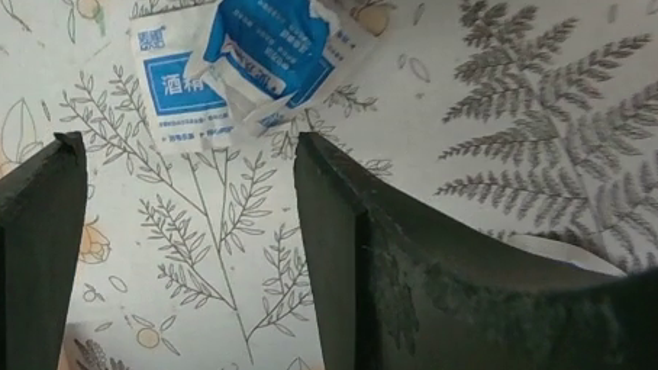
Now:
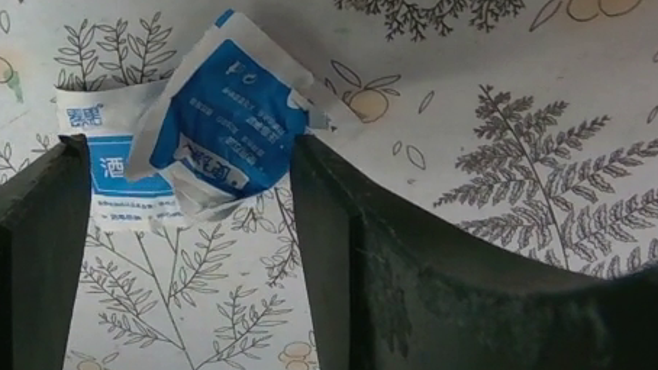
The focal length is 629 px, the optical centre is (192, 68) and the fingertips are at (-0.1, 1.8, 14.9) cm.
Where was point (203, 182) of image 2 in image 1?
[249, 84]
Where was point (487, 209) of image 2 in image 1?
[492, 123]
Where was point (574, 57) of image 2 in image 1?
out of view
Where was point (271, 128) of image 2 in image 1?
[301, 40]
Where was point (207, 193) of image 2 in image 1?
[252, 100]
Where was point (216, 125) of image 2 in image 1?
[256, 36]
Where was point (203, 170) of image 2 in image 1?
[248, 73]
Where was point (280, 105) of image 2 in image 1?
[305, 17]
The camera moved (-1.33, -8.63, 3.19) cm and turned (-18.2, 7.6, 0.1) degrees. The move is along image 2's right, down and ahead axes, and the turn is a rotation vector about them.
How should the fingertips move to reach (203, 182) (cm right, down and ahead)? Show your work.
Same point in image 1: (249, 84)
Lens distortion: small
Without the rotation = (249, 84) rotated by (18.2, -7.6, -0.1) degrees = (165, -121)
Shift in y = -121 - 182 = -303 px
Pixels from centre = -121 - 68 = -189 px
Depth = (focal length * move down - pixels from centre * move ahead) / shift = (629 * (-8.63) - (-189) * 3.19) / (-303) = (-5428.27 - (-602.91)) / (-303) = -4825.36 / (-303) = 15.9 cm
Right of the camera = (x - centre x) * depth / focal length = (203 - 192) * 15.9 / 629 = 0.3 cm
Down from the camera = (y - centre y) * depth / focal length = (182 - 68) * 15.9 / 629 = 2.9 cm
Offset = (right, down, depth) - fingertips = (0.3, 2.9, 15.9) - (-0.1, 1.8, 14.9) = (0.4, 1.1, 1.0) cm
Would closing now pinch that exact spot? maybe
